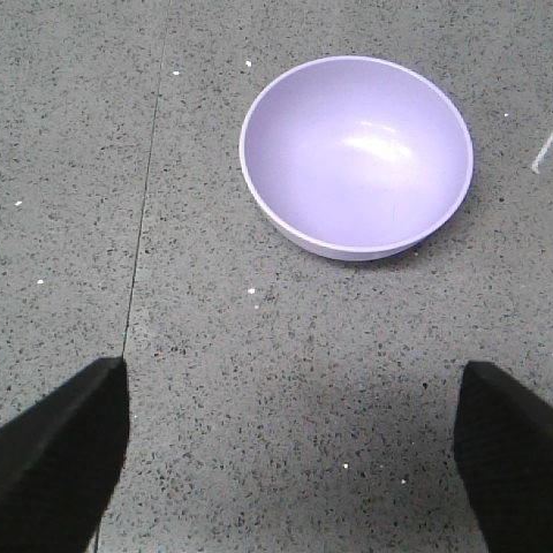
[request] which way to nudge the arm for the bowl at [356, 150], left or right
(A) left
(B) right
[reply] (B) right
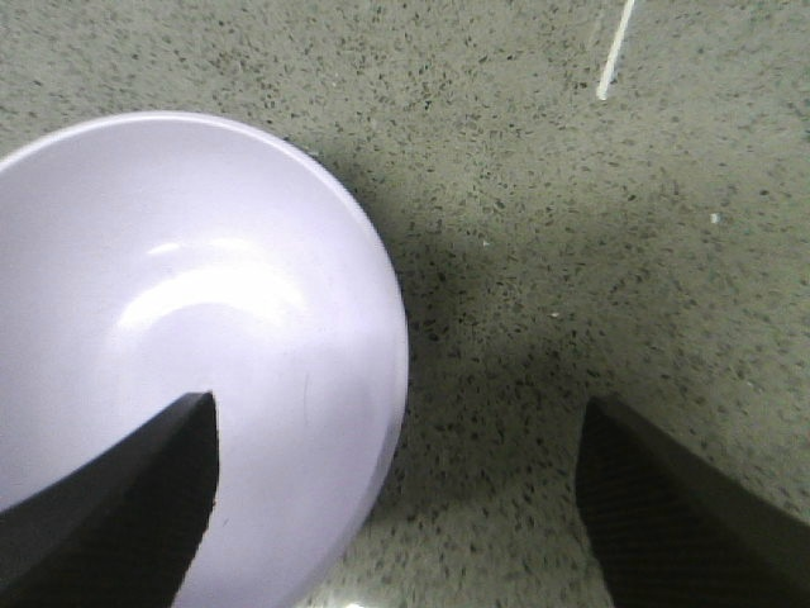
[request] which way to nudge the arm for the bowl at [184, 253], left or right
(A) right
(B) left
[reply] (B) left
